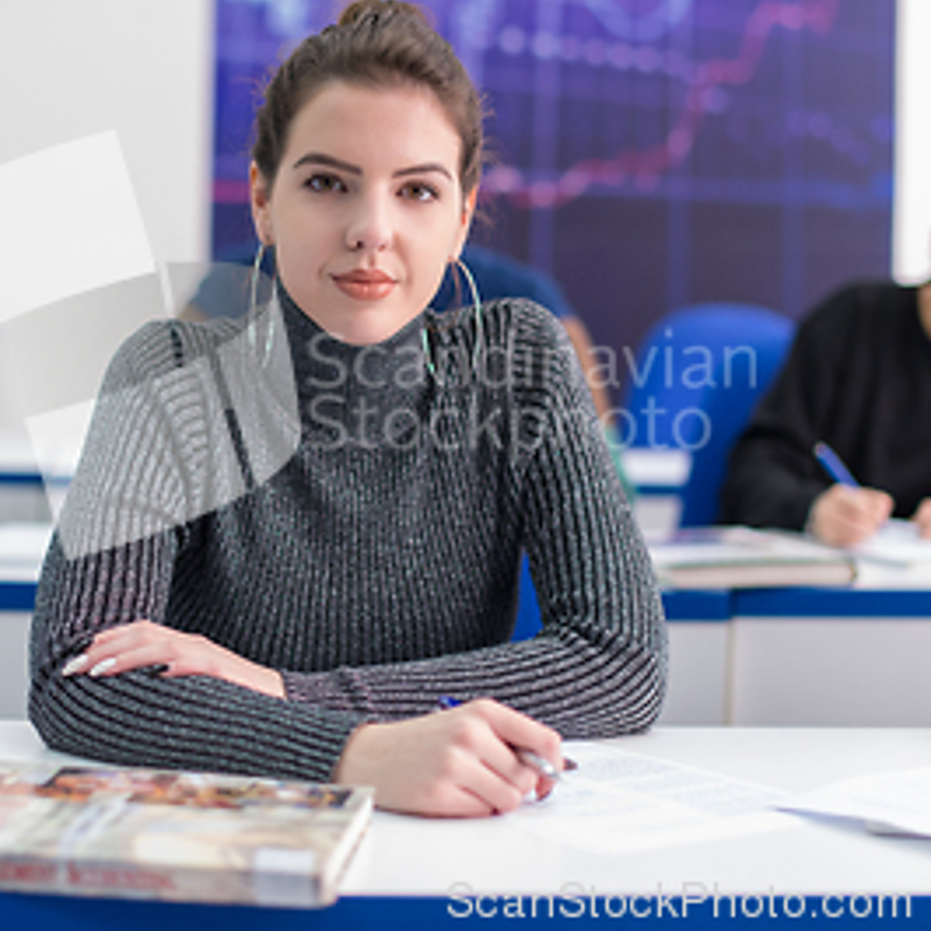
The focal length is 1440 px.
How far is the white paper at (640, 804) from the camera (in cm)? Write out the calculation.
Endpoints: (569, 756), (803, 819)
True size: about 14.5 cm
Size in the image = sqrt((803 - 569)^2 + (819 - 756)^2) = 242 px
Depth = focal length * true size / size in the image = 1440 * 14.5 / 242 = 86.3 cm
